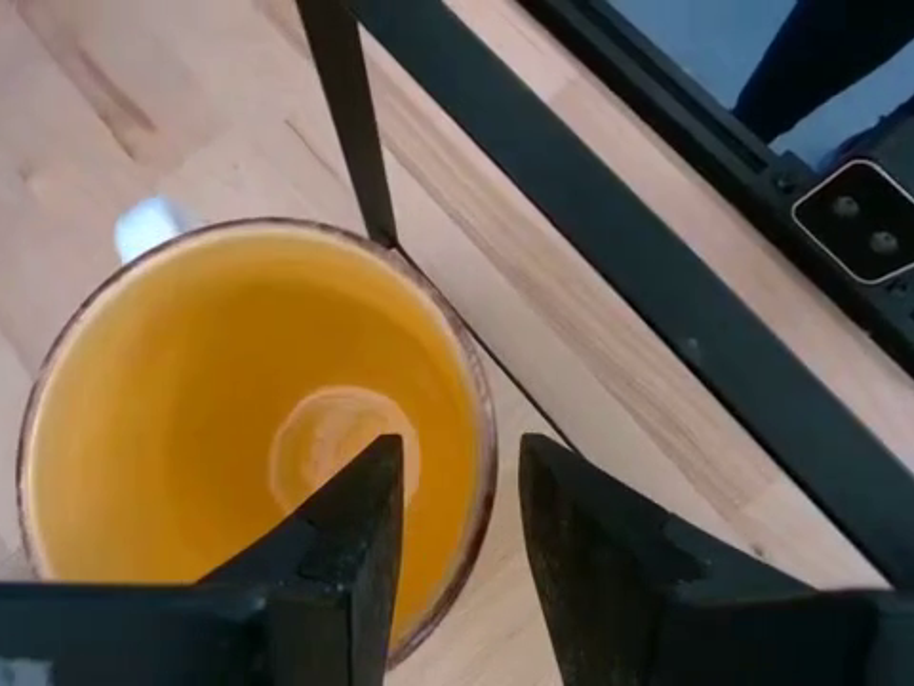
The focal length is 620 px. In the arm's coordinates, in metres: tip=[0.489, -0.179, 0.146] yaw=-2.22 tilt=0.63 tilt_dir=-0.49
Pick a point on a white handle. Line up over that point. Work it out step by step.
White handle: pixel (153, 221)
Going straight down, the gripper lands at: (470, 494)
Error right in the image ≈ -0.142 m
Error up in the image ≈ 0.122 m
Image right, in the arm's axes = (cos(yaw), sin(yaw)) = (cos(-2.22), sin(-2.22)) = (-0.605, -0.797)
Image up, in the arm's axes = (-sin(yaw), cos(yaw)) = (0.797, -0.605)
Move = error right × image right + error up × image up = -0.142 × (-0.605, -0.797) + 0.122 × (0.797, -0.605) = (0.183, 0.039) m
Goal = tip + move = (0.489, -0.179) + (0.183, 0.039) = (0.672, -0.140) m
Distance to move = √(0.183² + 0.039²) = 0.187 m
Already lined up (within 0.02 m)? 0.187 ≥ 0.02, so no
